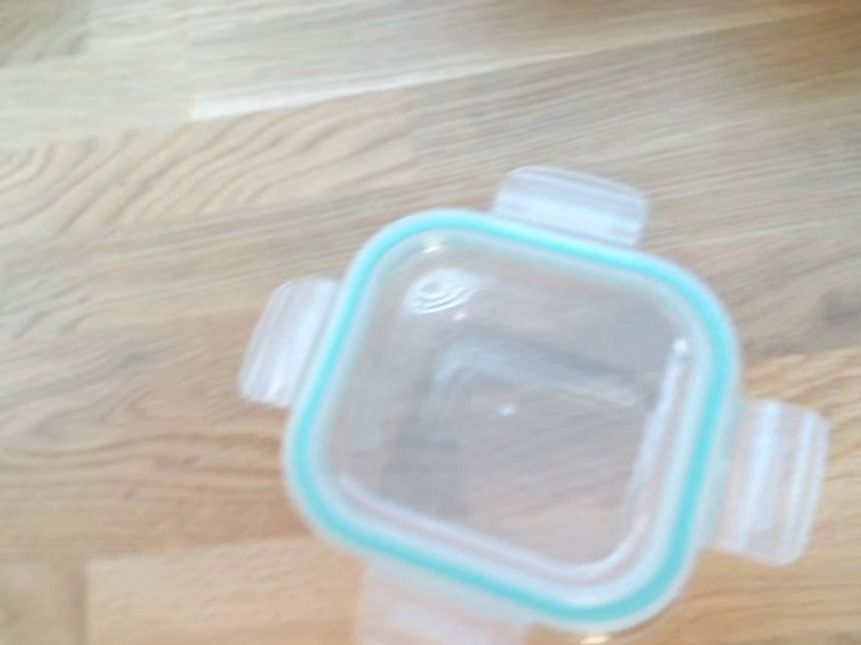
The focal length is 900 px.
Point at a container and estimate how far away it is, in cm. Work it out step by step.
Position in the image: (527, 433)
Edges: (312, 523), (732, 326)
Size in pixels = sqrt((732 - 312)^2 + (523 - 326)^2) = 464 px
Physical size ≈ 17.5 cm
Depth = focal length * physical size / size in pixels = 900 * 17.5 / 464 = 33.9 cm
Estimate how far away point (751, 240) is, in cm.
35.5
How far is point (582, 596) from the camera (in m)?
0.31
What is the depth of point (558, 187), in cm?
37.5
